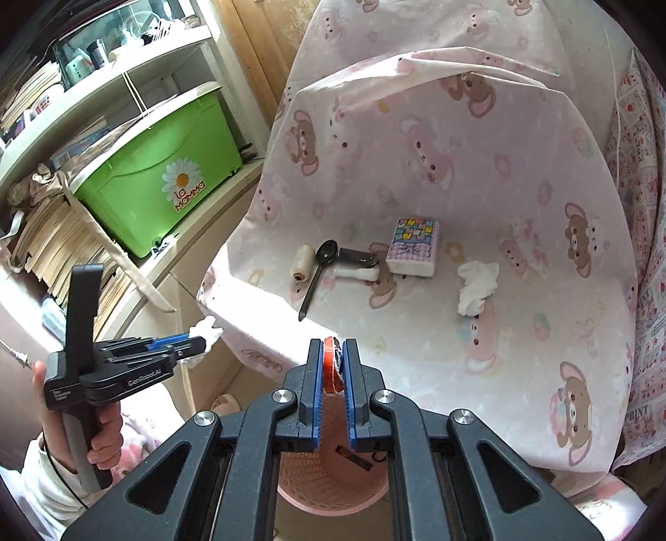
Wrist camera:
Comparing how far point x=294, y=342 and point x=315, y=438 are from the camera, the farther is point x=294, y=342.
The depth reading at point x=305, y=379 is 9.0 cm.
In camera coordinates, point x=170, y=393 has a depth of 53.9 cm.
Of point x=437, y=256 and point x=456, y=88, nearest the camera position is point x=456, y=88.
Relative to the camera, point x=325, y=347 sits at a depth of 11.6 cm.
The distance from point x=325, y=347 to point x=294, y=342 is 16.0 cm.
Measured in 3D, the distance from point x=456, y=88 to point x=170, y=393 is 82.4 cm.
